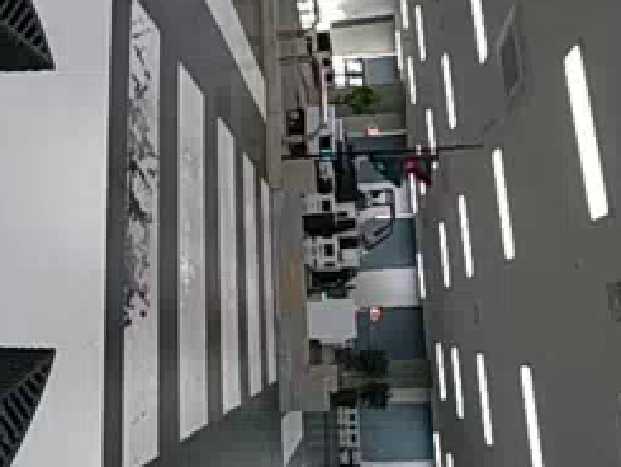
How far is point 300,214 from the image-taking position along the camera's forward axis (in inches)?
329.83

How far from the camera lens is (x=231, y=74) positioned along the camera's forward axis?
4.918 meters

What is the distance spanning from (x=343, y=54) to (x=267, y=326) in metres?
9.397

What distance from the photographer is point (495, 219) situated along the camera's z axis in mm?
6884

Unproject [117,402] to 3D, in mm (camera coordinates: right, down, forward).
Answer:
(-801, 700, 2243)

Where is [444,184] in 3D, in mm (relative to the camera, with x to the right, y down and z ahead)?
(2360, -897, 10108)

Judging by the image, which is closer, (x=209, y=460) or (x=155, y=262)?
(x=155, y=262)

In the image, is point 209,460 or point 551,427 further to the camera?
point 551,427

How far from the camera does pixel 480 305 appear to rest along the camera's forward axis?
8.126 m

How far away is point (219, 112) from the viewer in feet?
14.135

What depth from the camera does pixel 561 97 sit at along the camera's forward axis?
4.559 m

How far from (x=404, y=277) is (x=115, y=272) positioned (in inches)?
477.37

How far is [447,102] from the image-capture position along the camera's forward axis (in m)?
9.110

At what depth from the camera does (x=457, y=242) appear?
9.342 m

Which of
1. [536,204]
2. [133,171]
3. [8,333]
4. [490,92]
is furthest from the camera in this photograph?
[490,92]

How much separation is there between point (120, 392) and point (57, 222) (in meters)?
1.968

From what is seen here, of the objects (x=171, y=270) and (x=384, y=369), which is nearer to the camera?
(x=171, y=270)

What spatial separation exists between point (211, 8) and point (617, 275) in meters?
3.497

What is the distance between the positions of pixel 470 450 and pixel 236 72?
294.32 inches

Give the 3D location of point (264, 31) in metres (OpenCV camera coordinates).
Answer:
(-0.581, -2.544, 6.792)

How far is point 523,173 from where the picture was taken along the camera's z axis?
5.705 metres

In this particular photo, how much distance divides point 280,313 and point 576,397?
3.247 metres

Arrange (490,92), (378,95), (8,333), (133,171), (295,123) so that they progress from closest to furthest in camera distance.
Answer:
1. (8,333)
2. (133,171)
3. (490,92)
4. (295,123)
5. (378,95)
